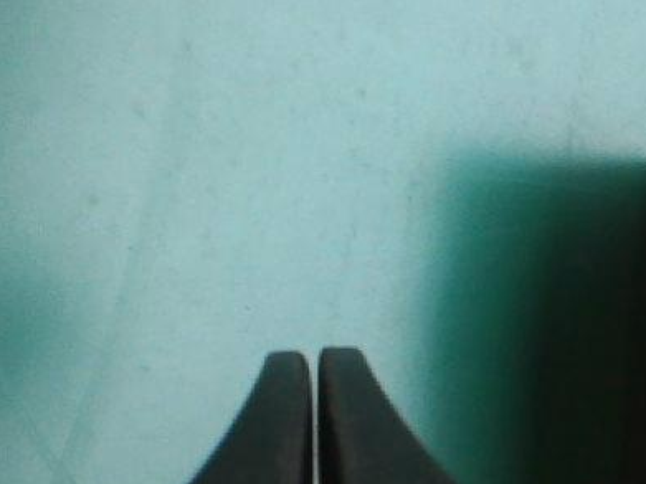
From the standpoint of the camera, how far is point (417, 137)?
11.04 inches

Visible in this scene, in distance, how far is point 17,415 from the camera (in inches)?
8.67

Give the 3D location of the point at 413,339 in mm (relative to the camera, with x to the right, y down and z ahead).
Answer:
(31, 33, 280)

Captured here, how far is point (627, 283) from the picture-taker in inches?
12.84

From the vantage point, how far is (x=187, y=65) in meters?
0.242

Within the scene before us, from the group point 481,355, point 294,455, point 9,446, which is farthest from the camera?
point 481,355

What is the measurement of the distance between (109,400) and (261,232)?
0.066 meters

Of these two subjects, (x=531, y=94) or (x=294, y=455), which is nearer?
(x=294, y=455)

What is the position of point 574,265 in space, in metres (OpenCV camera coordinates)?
(0.095, 0.009, 0.313)

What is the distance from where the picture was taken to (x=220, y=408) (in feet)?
0.811

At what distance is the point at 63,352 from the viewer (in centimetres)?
22.5

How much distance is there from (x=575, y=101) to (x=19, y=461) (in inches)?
9.08

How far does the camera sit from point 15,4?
0.218m

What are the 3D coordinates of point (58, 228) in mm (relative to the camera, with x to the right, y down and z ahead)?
(-73, -4, 224)

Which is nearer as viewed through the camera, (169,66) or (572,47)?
(169,66)

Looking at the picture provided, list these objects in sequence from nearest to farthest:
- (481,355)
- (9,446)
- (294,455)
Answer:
(294,455) < (9,446) < (481,355)

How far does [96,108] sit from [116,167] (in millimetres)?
18

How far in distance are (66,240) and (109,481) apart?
0.068m

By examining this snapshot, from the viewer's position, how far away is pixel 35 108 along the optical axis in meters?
0.221

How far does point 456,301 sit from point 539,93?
3.39 inches

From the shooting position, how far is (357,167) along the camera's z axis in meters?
0.269

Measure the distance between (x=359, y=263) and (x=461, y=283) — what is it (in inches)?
1.66

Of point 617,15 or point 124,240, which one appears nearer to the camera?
point 124,240
